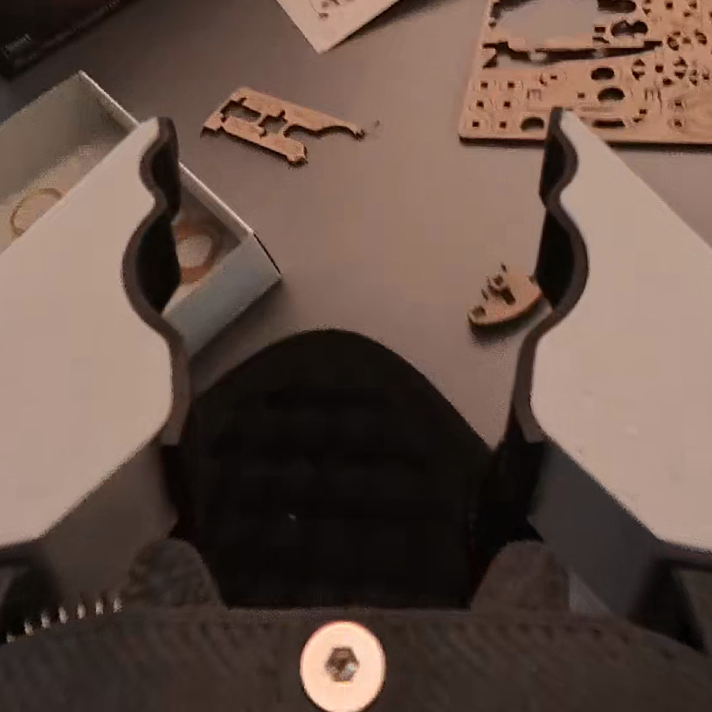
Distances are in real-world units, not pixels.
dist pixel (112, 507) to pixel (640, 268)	6.8 cm
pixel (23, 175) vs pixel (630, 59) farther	pixel (23, 175)
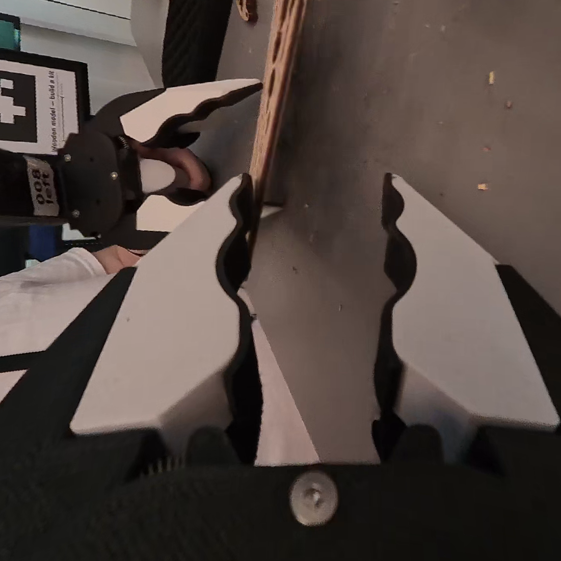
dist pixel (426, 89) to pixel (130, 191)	21.3 cm
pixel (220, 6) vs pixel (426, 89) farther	pixel (220, 6)
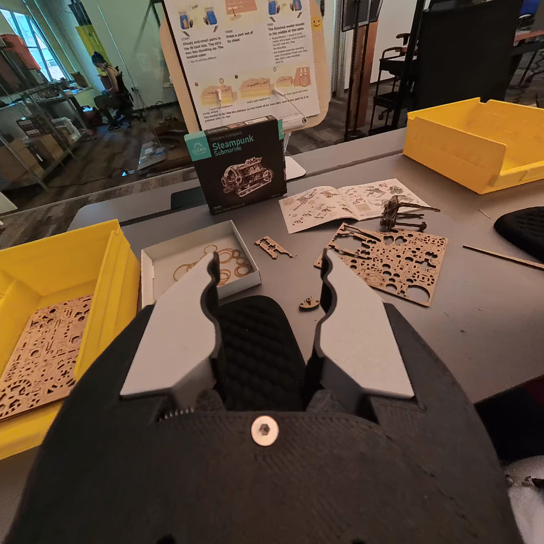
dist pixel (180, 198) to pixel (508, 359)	72.6 cm
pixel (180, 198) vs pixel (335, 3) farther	pixel (335, 3)
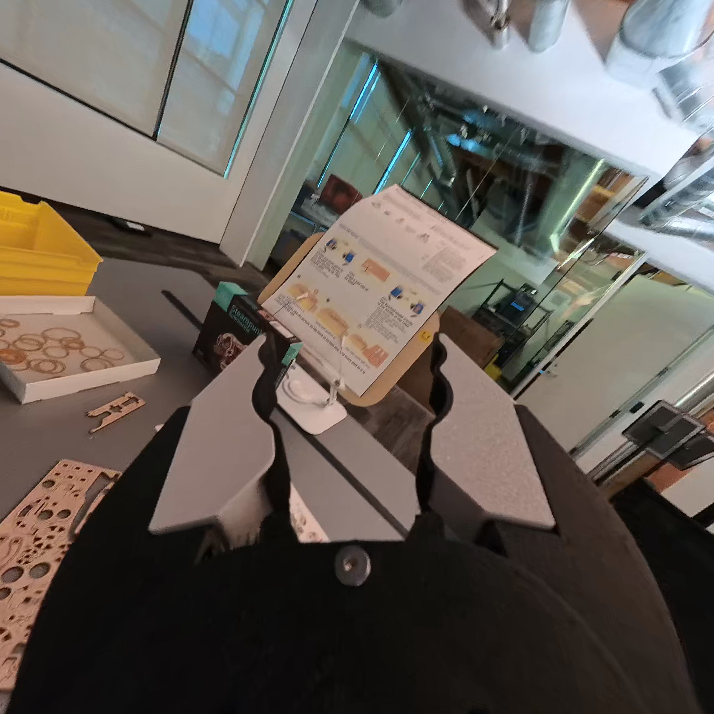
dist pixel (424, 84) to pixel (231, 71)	206.2 cm
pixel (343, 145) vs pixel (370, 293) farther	pixel (343, 145)
